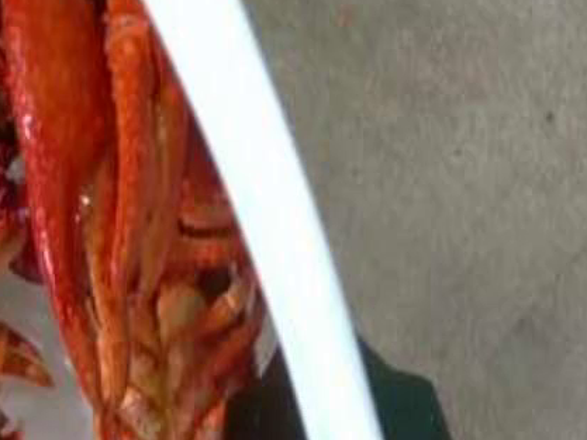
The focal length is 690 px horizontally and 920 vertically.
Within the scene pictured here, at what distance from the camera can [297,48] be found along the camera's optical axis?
716 mm

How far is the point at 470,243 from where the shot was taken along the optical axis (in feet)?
2.26

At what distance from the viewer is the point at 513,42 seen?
0.68 m

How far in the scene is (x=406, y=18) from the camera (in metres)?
0.69

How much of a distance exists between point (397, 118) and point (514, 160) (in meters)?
0.12

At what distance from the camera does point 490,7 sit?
0.68 m

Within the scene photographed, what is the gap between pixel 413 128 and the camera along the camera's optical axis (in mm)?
696

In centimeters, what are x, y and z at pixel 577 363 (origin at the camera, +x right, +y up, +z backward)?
(27.7, -10.6, -67.3)

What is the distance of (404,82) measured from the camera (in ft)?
2.28

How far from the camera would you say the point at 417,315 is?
698 mm

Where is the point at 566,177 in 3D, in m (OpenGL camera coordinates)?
(0.261, 0.028, -0.671)

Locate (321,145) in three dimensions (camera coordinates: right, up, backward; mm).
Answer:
(29, 56, -715)

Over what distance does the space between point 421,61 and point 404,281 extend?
0.16 m

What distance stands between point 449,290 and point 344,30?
22.2 centimetres

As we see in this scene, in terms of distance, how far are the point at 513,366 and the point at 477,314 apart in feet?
0.17

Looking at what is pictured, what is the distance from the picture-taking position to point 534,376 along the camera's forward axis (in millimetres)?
679
